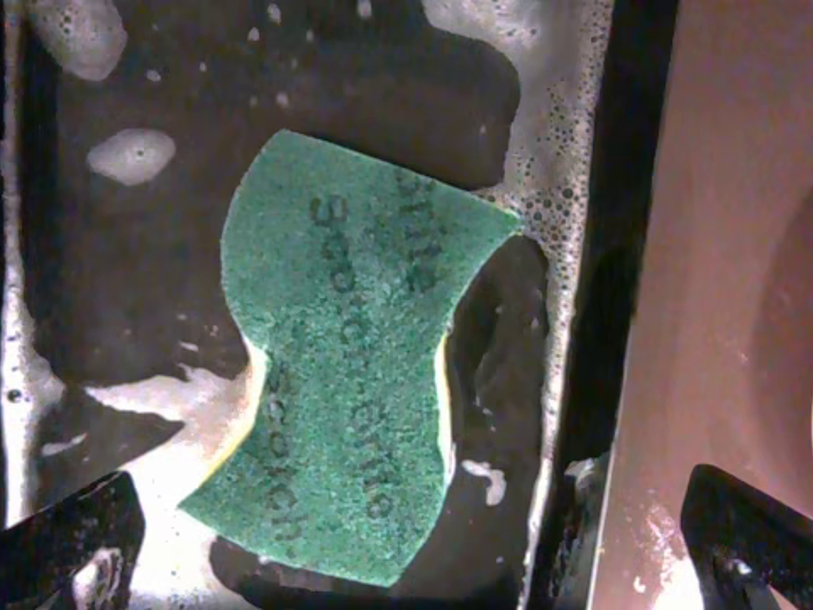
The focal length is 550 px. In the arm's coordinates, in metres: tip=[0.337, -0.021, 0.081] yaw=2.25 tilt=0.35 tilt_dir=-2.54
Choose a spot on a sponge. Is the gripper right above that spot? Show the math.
Sponge: at (359, 243)
Where the gripper would land: (407, 405)
Gap right in the image ~ -0.013 m
Gap up in the image ~ 0.045 m
Image right, in the arm's axes = (cos(yaw), sin(yaw)) = (cos(2.25), sin(2.25)) = (-0.628, 0.778)
Image up, in the arm's axes = (-sin(yaw), cos(yaw)) = (-0.778, -0.628)
Move = gap right * image right + gap up * image up = -0.013 * (-0.628, 0.778) + 0.045 * (-0.778, -0.628) = (-0.027, -0.038) m
Goal = tip + move = (0.337, -0.021) + (-0.027, -0.038) = (0.310, -0.059) m
Length of the move = sqrt((-0.027)**2 + (-0.038)**2) = 0.047 m
Lined up (within 0.02 m)? 0.047 >= 0.02, so no
